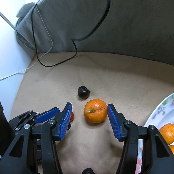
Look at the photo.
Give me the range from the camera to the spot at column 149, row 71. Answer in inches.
5.6
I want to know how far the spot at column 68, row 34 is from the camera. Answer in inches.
7.3
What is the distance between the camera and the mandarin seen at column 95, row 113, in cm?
12.9
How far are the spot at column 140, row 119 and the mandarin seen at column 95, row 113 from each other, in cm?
7.9
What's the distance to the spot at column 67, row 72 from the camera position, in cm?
22.7
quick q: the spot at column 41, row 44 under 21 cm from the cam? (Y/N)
N
